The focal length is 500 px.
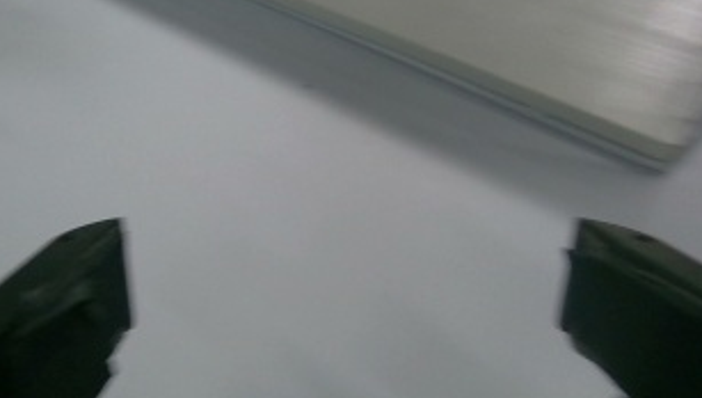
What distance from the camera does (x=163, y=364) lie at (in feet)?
0.57

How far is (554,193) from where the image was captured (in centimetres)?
21.7

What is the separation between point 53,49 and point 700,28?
0.34 metres

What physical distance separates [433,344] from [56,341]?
0.463 feet

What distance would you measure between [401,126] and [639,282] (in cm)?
16.7

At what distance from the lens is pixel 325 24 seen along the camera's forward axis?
27.1 cm

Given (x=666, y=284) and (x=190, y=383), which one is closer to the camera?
(x=666, y=284)

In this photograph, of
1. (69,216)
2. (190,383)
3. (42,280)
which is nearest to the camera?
(42,280)

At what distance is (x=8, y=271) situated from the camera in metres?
0.19

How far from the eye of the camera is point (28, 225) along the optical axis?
0.21m

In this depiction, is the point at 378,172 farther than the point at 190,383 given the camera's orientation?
Yes

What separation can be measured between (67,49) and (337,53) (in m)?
0.16

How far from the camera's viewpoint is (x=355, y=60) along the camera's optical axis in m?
0.26

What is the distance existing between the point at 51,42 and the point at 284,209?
189 mm

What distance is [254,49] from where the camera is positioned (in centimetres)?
27.1

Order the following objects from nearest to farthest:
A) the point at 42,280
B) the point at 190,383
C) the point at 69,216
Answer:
the point at 42,280 < the point at 190,383 < the point at 69,216

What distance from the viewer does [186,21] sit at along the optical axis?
0.29 meters

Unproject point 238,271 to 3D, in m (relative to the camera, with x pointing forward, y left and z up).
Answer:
(0.195, 0.045, -0.029)

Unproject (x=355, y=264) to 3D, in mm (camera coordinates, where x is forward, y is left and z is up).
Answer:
(197, -1, -26)

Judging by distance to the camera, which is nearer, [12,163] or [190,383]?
[190,383]

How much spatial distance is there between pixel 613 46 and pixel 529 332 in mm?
148

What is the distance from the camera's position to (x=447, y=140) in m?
0.23

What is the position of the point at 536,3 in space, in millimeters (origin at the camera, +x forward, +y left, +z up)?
(266, -93, 100)
